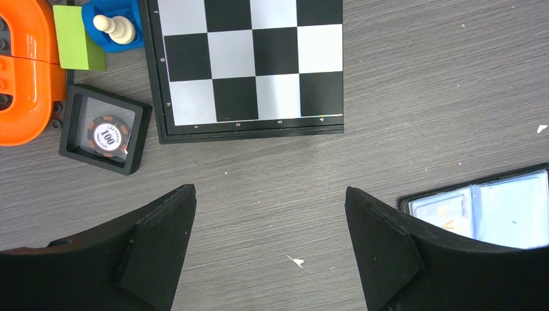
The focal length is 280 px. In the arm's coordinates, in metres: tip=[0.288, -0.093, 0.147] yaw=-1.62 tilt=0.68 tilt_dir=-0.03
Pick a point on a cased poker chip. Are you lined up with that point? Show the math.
Cased poker chip: pixel (107, 129)
Going straight down, the gripper lands at: (272, 149)
Gap right in the picture ≈ -0.159 m
Gap up in the picture ≈ 0.021 m
Picture right, in the arm's axes = (cos(yaw), sin(yaw)) = (cos(-1.62), sin(-1.62)) = (-0.049, -0.999)
Picture up, in the arm's axes = (-sin(yaw), cos(yaw)) = (0.999, -0.049)
Move = gap right * picture right + gap up * picture up = -0.159 * (-0.049, -0.999) + 0.021 * (0.999, -0.049) = (0.029, 0.158) m
New position = tip + move = (0.288, -0.093) + (0.029, 0.158) = (0.317, 0.065) m
Length of the move = sqrt(0.029^2 + 0.158^2) = 0.161 m
Lined up (within 0.02 m)? 0.161 >= 0.02, so no
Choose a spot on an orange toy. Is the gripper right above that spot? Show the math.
Orange toy: pixel (31, 71)
Going straight down, the gripper lands at: (272, 149)
Gap right in the picture ≈ -0.209 m
Gap up in the picture ≈ 0.073 m
Picture right, in the arm's axes = (cos(yaw), sin(yaw)) = (cos(-1.62), sin(-1.62)) = (-0.049, -0.999)
Picture up, in the arm's axes = (-sin(yaw), cos(yaw)) = (0.999, -0.049)
Move = gap right * picture right + gap up * picture up = -0.209 * (-0.049, -0.999) + 0.073 * (0.999, -0.049) = (0.083, 0.205) m
New position = tip + move = (0.288, -0.093) + (0.083, 0.205) = (0.371, 0.112) m
Length of the move = sqrt(0.083^2 + 0.205^2) = 0.221 m
Lined up (within 0.02 m)? 0.221 >= 0.02, so no
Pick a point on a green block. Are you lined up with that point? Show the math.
Green block: pixel (81, 52)
Going straight down, the gripper lands at: (272, 149)
Gap right in the picture ≈ -0.165 m
Gap up in the picture ≈ 0.089 m
Picture right, in the arm's axes = (cos(yaw), sin(yaw)) = (cos(-1.62), sin(-1.62)) = (-0.049, -0.999)
Picture up, in the arm's axes = (-sin(yaw), cos(yaw)) = (0.999, -0.049)
Move = gap right * picture right + gap up * picture up = -0.165 * (-0.049, -0.999) + 0.089 * (0.999, -0.049) = (0.097, 0.160) m
New position = tip + move = (0.288, -0.093) + (0.097, 0.160) = (0.385, 0.067) m
Length of the move = sqrt(0.097^2 + 0.160^2) = 0.187 m
Lined up (within 0.02 m)? 0.187 >= 0.02, so no
